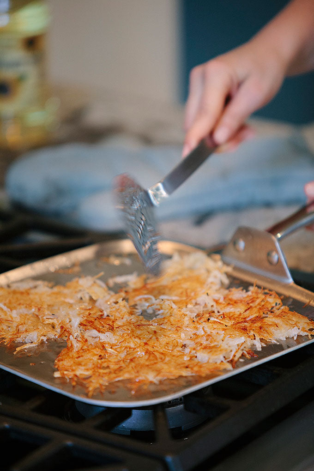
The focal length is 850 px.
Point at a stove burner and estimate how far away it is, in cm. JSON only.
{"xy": [147, 417], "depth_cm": 77.9}
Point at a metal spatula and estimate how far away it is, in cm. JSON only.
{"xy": [152, 197], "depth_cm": 95.3}
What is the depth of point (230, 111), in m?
1.147
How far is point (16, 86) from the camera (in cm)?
130.9
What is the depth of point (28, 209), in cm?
126.4
